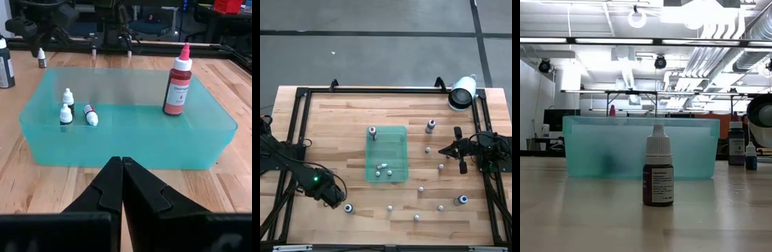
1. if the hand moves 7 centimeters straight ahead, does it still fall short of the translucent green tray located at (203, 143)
Yes.
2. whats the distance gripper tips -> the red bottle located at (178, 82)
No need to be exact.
Something like 30 centimeters.
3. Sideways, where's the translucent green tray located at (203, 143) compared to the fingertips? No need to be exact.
Something like 11 centimeters to the right.
